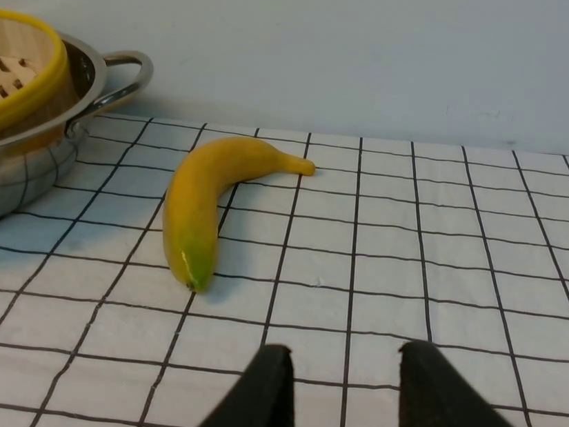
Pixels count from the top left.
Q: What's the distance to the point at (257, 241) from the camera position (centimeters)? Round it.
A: Close to 43 centimeters.
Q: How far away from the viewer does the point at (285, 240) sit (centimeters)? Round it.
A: The point at (285, 240) sits about 44 centimeters away.
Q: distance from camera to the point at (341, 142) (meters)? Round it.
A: I'd estimate 0.57 meters.
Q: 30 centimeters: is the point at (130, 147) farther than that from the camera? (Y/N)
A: Y
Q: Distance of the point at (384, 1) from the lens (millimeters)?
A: About 515 millimeters from the camera.
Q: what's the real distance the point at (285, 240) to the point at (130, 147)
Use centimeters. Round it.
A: Best guess: 18 centimeters.
